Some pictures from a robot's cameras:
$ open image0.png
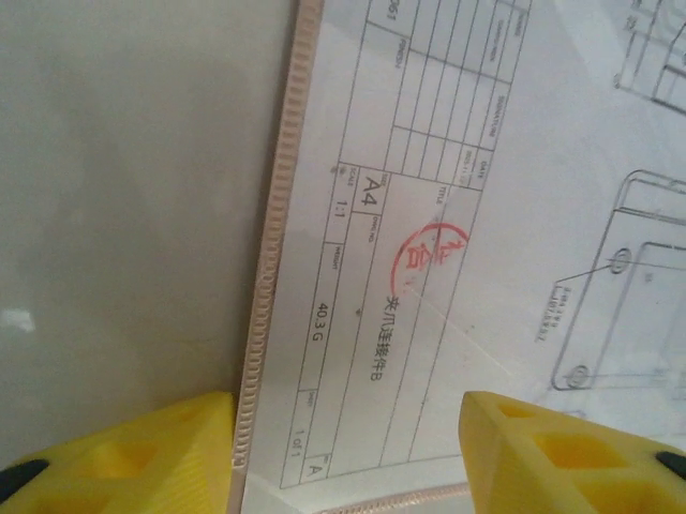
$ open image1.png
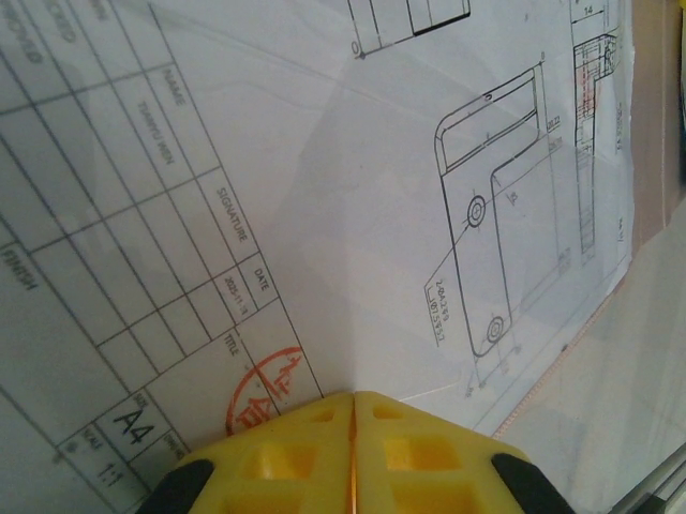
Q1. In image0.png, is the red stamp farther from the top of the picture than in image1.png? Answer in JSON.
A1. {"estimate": "no"}

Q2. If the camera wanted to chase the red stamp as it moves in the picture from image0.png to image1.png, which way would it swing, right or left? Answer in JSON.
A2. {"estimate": "left"}

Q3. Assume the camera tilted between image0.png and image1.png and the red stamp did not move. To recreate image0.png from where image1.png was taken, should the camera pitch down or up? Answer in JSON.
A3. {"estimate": "down"}

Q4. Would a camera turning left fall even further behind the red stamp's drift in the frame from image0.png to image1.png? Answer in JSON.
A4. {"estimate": "no"}

